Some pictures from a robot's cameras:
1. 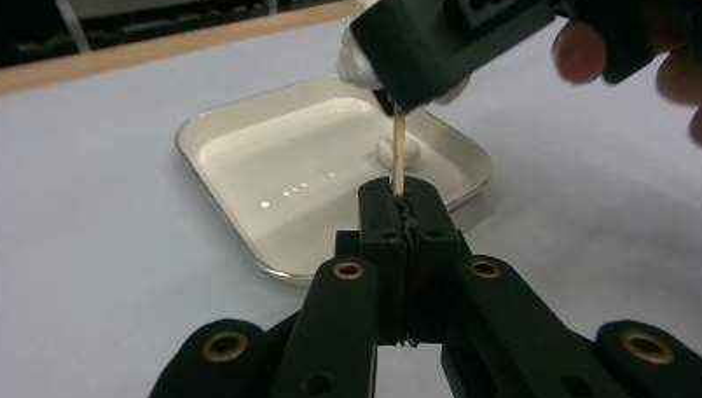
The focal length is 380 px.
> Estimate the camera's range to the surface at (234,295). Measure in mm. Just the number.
173
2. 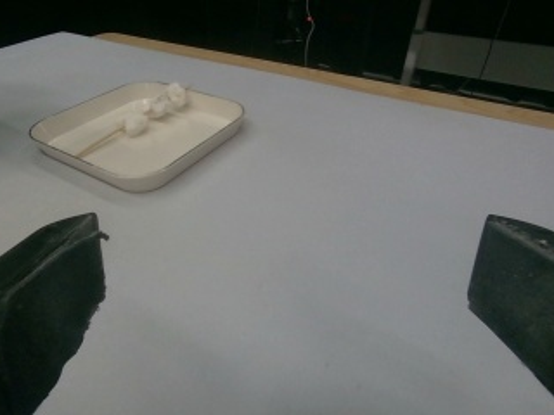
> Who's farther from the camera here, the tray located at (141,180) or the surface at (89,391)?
tray located at (141,180)
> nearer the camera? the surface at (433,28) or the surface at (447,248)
surface at (447,248)
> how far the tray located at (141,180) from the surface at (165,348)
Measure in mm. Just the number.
125
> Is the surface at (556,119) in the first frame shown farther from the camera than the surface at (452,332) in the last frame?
Yes
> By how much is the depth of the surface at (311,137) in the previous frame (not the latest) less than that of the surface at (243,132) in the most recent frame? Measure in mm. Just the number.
90
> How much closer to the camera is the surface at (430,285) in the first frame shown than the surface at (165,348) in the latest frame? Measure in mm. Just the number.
101
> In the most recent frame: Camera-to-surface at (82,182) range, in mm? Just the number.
278
